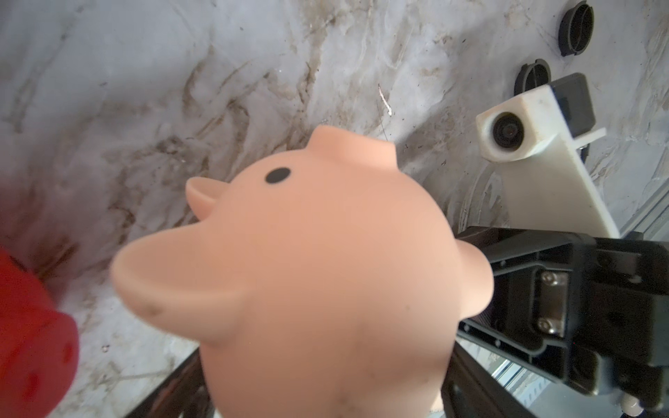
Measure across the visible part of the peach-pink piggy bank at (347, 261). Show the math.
True span ~ 8.3 cm
Opposite edges: (207, 385), (427, 192)
Span in pixels = sqrt((427 - 207)**2 + (385 - 192)**2) = 293 px
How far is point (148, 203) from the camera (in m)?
0.115
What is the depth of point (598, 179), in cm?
27.5
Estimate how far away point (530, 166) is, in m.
0.136
